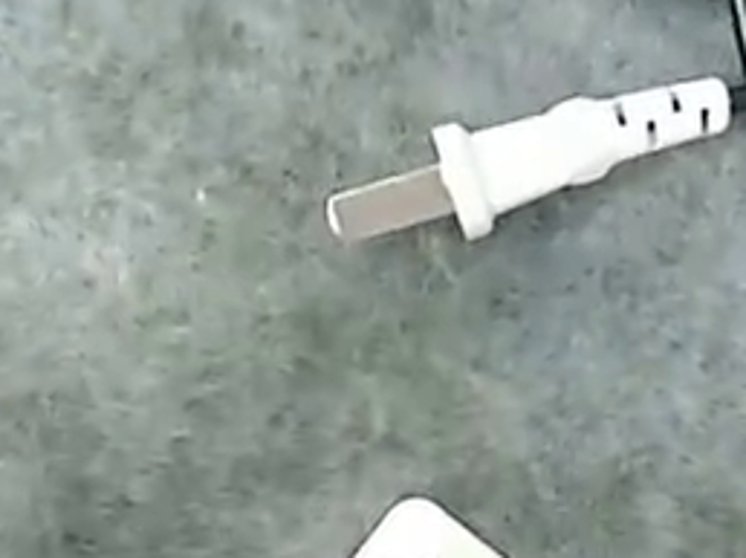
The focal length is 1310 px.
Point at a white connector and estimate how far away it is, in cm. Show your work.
Pixel: (498, 169)
Endpoints: (329, 209), (723, 128)
Size in the image = √((723 - 329)² + (209 - 128)²) = 402 px
Physical size ≈ 5.8 cm
Depth = focal length · physical size / size in the image = 1310 · 5.8 / 402 = 18.9 cm
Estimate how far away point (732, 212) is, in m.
0.195
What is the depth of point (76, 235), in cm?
20.3
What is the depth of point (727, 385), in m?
0.196
